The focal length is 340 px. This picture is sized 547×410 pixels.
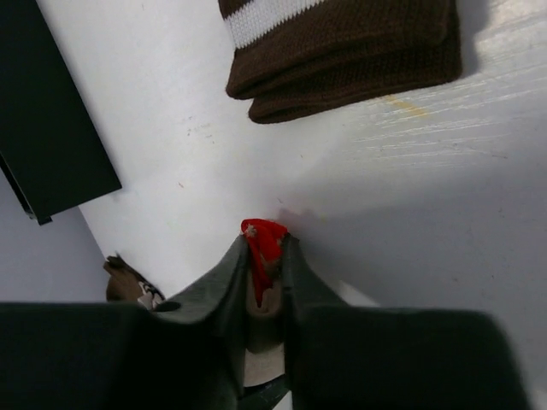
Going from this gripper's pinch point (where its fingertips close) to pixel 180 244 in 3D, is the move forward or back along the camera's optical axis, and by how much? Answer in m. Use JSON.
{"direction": "forward", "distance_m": 0.125}

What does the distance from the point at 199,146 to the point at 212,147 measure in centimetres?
1.3

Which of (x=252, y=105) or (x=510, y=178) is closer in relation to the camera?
(x=510, y=178)

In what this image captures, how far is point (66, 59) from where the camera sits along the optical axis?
29.6cm

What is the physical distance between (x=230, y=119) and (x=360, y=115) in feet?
0.23

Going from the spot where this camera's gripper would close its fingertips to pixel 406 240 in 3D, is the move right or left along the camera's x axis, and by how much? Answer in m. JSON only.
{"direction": "right", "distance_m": 0.046}

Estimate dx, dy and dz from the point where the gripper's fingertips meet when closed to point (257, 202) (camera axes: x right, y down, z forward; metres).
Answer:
(-0.006, -0.019, 0.012)

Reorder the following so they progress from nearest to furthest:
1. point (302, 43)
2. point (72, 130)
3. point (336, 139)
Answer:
point (302, 43), point (336, 139), point (72, 130)

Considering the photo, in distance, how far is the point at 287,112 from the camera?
111 mm

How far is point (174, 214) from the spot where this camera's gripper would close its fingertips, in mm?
130

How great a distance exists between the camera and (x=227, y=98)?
0.14m

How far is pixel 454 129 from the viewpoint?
0.270 feet

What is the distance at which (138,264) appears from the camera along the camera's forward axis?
42.9 cm

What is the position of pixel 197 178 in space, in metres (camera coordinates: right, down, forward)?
(-0.049, -0.014, 0.199)

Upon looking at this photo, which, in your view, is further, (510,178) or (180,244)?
(180,244)

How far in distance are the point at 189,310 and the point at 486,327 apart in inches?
2.21

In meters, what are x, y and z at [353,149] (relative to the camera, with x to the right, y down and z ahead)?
(0.023, -0.017, 0.107)

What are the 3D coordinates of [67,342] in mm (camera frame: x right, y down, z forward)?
(-20, 13, 32)

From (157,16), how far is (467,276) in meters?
0.17

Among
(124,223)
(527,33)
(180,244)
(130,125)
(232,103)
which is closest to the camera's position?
(527,33)

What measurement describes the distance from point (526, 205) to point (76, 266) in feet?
2.40

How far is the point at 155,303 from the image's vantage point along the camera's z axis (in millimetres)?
390

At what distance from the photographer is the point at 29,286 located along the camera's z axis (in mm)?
597

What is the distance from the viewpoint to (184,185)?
0.22 meters

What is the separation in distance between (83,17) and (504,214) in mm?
274

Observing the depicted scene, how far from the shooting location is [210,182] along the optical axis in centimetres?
18.9
